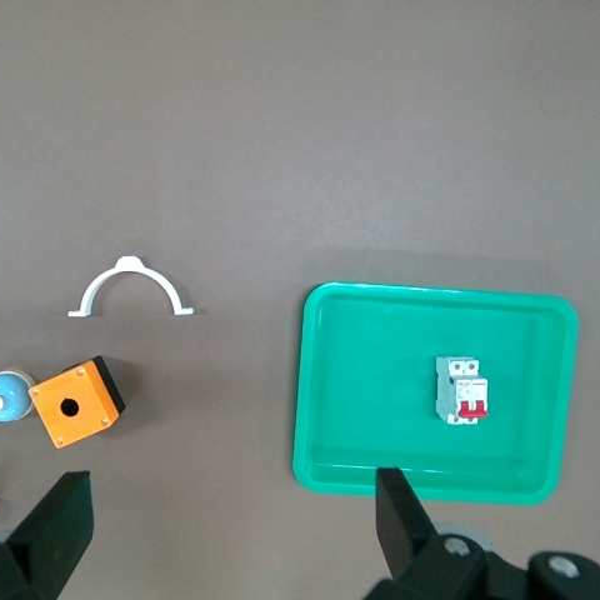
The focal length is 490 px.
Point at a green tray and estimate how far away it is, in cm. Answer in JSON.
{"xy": [371, 338], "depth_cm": 60.6}
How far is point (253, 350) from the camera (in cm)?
60.9
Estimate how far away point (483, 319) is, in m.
0.603
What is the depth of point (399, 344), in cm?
60.7
